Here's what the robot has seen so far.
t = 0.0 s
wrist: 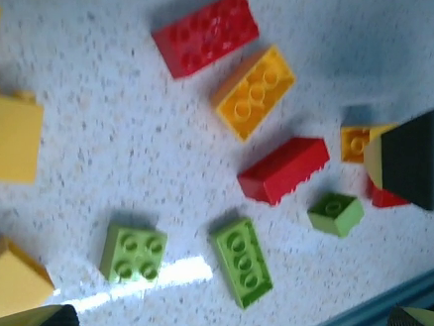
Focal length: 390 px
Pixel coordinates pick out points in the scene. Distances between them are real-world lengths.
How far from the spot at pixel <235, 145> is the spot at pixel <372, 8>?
7.4 in
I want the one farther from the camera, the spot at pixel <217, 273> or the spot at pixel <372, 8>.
the spot at pixel <372, 8>
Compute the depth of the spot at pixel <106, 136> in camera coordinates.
9.1 in
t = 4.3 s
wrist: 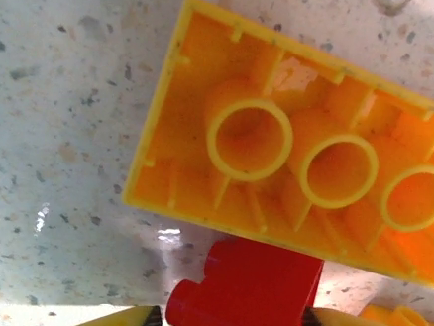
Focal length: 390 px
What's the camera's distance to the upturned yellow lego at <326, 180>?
2.7 in
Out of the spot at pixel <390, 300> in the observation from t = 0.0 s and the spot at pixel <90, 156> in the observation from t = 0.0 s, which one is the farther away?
the spot at pixel <390, 300> in the observation from t = 0.0 s
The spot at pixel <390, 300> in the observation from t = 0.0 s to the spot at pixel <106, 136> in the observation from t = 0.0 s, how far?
13.7 in
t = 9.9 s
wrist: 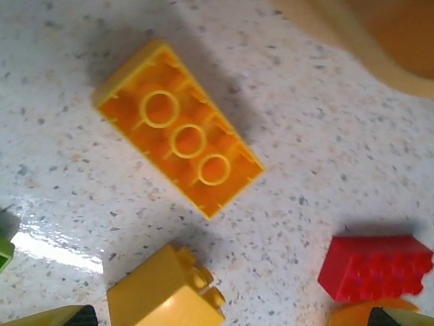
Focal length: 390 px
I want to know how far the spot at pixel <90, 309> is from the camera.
3.5 in
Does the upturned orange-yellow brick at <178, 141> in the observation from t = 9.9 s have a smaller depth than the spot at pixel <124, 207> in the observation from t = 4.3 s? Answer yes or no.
no
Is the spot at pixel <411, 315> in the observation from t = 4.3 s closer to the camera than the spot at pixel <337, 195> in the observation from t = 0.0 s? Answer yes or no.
yes
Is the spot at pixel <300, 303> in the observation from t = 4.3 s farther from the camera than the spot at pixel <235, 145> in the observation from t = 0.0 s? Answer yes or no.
no
